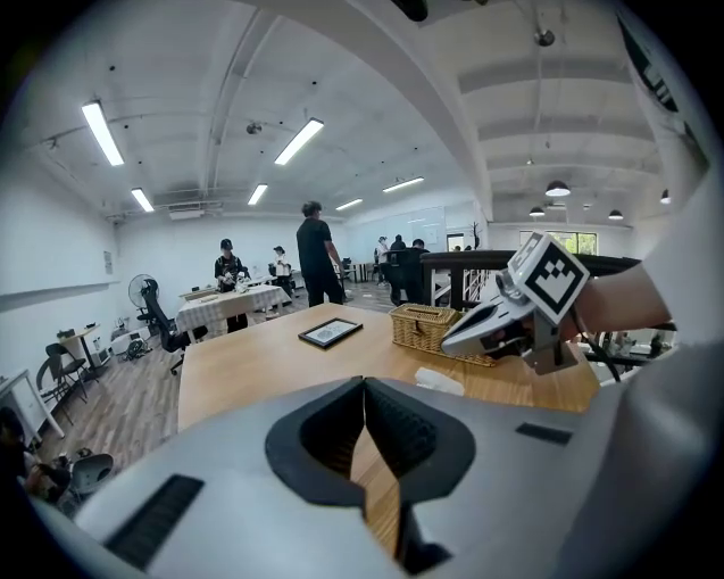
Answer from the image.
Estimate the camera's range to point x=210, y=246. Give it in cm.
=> 437.6 cm
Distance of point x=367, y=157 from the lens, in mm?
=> 4144 mm
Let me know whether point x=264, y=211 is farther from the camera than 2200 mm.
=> yes
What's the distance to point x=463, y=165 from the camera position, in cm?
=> 191.0 cm
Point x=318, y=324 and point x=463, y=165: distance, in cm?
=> 275.0 cm
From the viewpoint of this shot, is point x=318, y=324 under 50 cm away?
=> no
